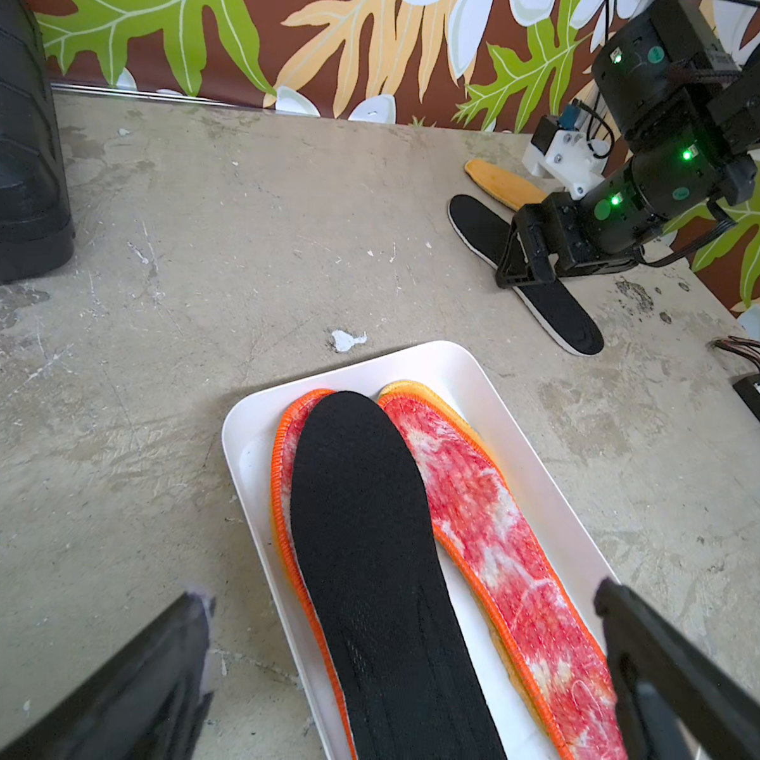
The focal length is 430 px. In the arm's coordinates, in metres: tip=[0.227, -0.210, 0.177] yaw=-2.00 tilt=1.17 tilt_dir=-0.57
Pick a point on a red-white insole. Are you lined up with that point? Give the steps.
Red-white insole: pixel (285, 448)
Going straight down, the gripper lands at: (313, 683)
Error right in the picture ≈ -0.036 m
Error up in the picture ≈ 0.109 m
Picture right, in the arm's axes = (cos(yaw), sin(yaw)) = (cos(-2.00), sin(-2.00)) = (-0.416, -0.909)
Picture up, in the arm's axes = (-sin(yaw), cos(yaw)) = (0.909, -0.416)
Move = error right × picture right + error up × picture up = -0.036 × (-0.416, -0.909) + 0.109 × (0.909, -0.416) = (0.114, -0.013) m
Goal = tip + move = (0.227, -0.210) + (0.114, -0.013) = (0.341, -0.223) m
Distance to move = √(0.114² + (-0.013)²) = 0.115 m
Lined up (within 0.02 m)? 0.115 ≥ 0.02, so no
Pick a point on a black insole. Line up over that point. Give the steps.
Black insole: pixel (368, 527)
Going straight down, the gripper lands at: (313, 683)
Error right in the picture ≈ 0.018 m
Error up in the picture ≈ 0.067 m
Picture right, in the arm's axes = (cos(yaw), sin(yaw)) = (cos(-2.00), sin(-2.00)) = (-0.416, -0.909)
Picture up, in the arm's axes = (-sin(yaw), cos(yaw)) = (0.909, -0.416)
Move = error right × picture right + error up × picture up = 0.018 × (-0.416, -0.909) + 0.067 × (0.909, -0.416) = (0.053, -0.044) m
Goal = tip + move = (0.227, -0.210) + (0.053, -0.044) = (0.280, -0.254) m
Distance to move = √(0.053² + (-0.044)²) = 0.069 m
Lined up already (within 0.02 m)? 0.069 ≥ 0.02, so no
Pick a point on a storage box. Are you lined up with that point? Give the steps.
Storage box: pixel (244, 448)
Going straight down, the gripper lands at: (313, 683)
Error right in the picture ≈ -0.060 m
Error up in the picture ≈ 0.109 m
Picture right, in the arm's axes = (cos(yaw), sin(yaw)) = (cos(-2.00), sin(-2.00)) = (-0.416, -0.909)
Picture up, in the arm's axes = (-sin(yaw), cos(yaw)) = (0.909, -0.416)
Move = error right × picture right + error up × picture up = -0.060 × (-0.416, -0.909) + 0.109 × (0.909, -0.416) = (0.124, 0.009) m
Goal = tip + move = (0.227, -0.210) + (0.124, 0.009) = (0.351, -0.201) m
Distance to move = √(0.124² + 0.009²) = 0.124 m
Lined up (within 0.02 m)? 0.124 ≥ 0.02, so no
